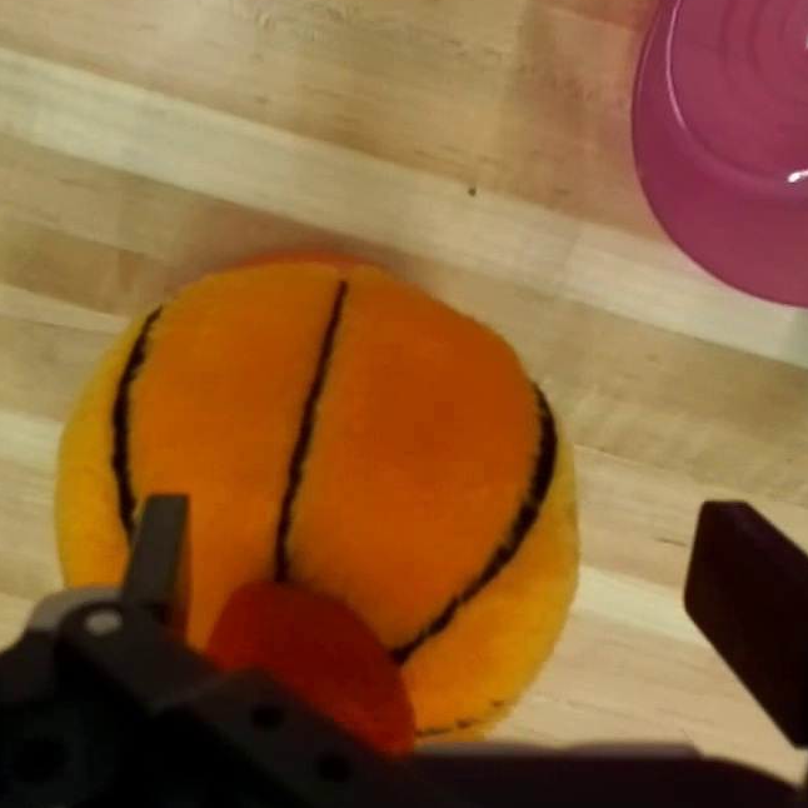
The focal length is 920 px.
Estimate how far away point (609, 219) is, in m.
0.272
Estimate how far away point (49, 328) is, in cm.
32.0
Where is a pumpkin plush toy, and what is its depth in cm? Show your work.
Location: (304, 398)
Opposite edges: (103, 363), (569, 607)
Size in pixels = sqrt((569 - 103)**2 + (607 - 363)**2) = 526 px
Actual size ~ 11.9 cm
Distance = focal length * actual size / size in pixels = 920 * 11.9 / 526 = 20.8 cm
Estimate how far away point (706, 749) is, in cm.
41.9
